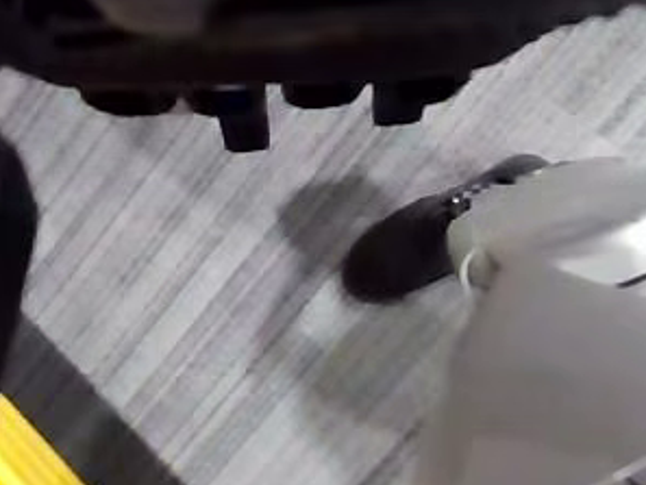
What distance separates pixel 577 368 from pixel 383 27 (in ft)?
0.373

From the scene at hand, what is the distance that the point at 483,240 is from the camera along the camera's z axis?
1.122 feet

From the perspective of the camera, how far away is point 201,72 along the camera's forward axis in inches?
2.63

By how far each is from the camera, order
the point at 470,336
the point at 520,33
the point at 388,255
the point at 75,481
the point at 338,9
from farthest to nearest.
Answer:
1. the point at 388,255
2. the point at 75,481
3. the point at 470,336
4. the point at 520,33
5. the point at 338,9

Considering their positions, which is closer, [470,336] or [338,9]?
[338,9]

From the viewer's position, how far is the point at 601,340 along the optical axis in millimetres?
162

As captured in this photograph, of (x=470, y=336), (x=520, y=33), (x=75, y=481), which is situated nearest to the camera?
(x=520, y=33)

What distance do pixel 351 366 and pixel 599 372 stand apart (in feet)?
1.577

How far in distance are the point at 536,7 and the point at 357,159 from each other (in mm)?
547

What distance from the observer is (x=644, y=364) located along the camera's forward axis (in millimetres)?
144

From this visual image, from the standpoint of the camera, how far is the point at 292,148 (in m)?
0.616

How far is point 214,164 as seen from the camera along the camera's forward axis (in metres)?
0.625

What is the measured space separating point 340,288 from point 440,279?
0.285 feet

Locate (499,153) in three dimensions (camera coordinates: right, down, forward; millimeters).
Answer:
(146, -76, 595)

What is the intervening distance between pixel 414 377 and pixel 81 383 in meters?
0.333

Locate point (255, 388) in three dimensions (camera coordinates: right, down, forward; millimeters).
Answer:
(-65, 141, 631)

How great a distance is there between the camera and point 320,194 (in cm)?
61.3

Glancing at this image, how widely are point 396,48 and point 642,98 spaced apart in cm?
57.3

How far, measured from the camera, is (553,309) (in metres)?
0.188

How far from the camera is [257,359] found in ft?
2.067

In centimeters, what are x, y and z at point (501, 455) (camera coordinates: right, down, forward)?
(3.2, 4.0, 13.1)

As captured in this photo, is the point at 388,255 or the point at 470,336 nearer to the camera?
the point at 470,336

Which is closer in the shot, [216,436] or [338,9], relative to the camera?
[338,9]
